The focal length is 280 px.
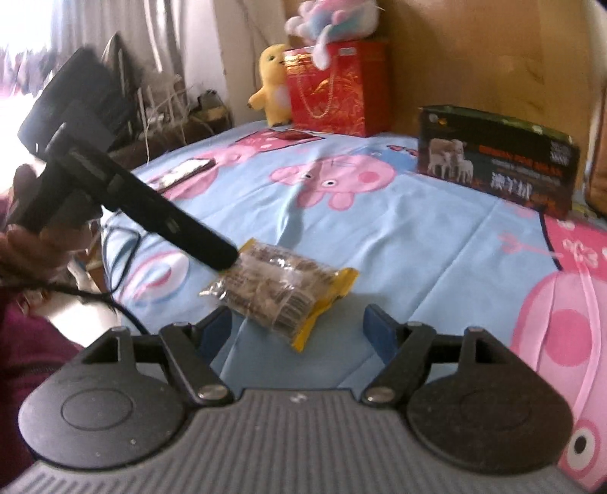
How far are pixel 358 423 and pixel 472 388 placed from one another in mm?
29

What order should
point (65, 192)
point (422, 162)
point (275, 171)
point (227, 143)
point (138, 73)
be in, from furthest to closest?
point (138, 73), point (227, 143), point (275, 171), point (422, 162), point (65, 192)

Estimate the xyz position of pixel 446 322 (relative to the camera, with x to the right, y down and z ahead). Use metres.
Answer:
(0.087, 0.046, 0.143)

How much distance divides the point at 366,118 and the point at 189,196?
14.26 inches

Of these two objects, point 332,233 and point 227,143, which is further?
point 227,143

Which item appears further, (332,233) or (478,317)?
(332,233)

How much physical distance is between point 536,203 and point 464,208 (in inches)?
3.72

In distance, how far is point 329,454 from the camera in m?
0.04

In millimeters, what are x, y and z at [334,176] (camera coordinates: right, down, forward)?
(48, -83, 341)

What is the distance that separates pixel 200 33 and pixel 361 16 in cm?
65.4

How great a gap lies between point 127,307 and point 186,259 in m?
0.07

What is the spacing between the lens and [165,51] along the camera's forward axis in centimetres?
93.0

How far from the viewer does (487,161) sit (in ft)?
0.82

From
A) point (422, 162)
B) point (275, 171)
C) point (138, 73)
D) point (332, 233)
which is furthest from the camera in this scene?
point (138, 73)

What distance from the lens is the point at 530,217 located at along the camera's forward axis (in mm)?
212

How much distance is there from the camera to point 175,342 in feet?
0.25

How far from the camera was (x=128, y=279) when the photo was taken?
9.12 inches

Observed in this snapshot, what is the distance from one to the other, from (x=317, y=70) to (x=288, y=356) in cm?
55.3

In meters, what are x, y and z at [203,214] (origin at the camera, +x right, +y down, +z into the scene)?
(-0.105, -0.033, 0.309)

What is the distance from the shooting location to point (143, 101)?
0.73 m

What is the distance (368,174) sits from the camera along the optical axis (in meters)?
0.33

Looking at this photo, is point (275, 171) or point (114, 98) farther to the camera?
point (275, 171)

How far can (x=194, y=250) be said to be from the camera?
12.6 centimetres
